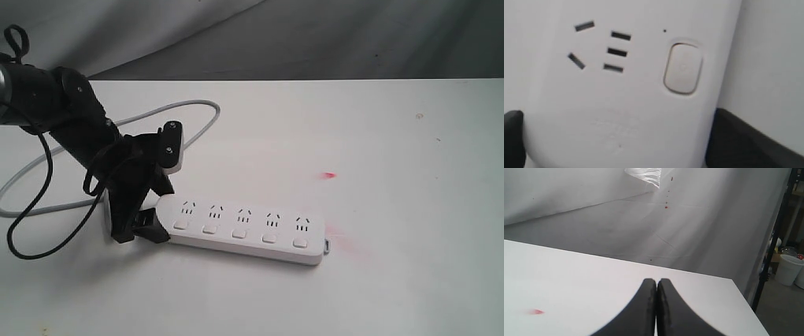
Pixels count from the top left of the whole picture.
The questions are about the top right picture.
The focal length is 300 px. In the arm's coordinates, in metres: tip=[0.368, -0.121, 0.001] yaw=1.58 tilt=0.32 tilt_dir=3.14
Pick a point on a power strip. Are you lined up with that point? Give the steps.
Power strip: at (628, 101)
Spot straight below the gripper: (617, 143)
Error right in the image ≈ 0.003 m
Error up in the image ≈ 0.018 m
Image right, in the arm's axes = (cos(yaw), sin(yaw)) = (cos(1.58), sin(1.58)) = (-0.009, 1.000)
Image up, in the arm's axes = (-sin(yaw), cos(yaw)) = (-1.000, -0.009)
Move = error right * image right + error up * image up = 0.003 * (-0.009, 1.000) + 0.018 * (-1.000, -0.009) = (-0.018, 0.003) m
Target = tip + move = (0.368, -0.121) + (-0.018, 0.003) = (0.350, -0.118) m
Distance to move = sqrt((-0.018)^2 + 0.003^2) = 0.018 m
Lined up (within 0.02 m)? 0.018 < 0.02, so yes
